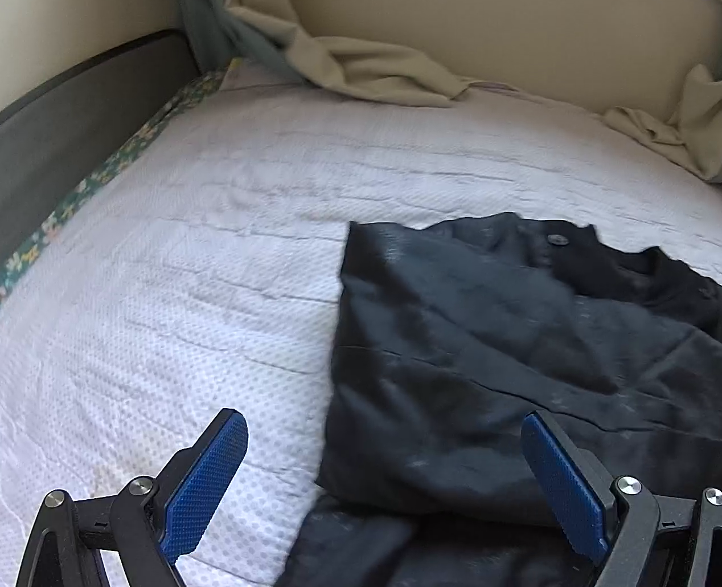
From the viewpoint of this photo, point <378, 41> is 67 cm away.
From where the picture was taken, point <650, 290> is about 26 cm away.
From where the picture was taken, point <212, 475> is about 8 cm away.
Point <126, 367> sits 24 cm from the camera.
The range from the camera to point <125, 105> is 58 cm.
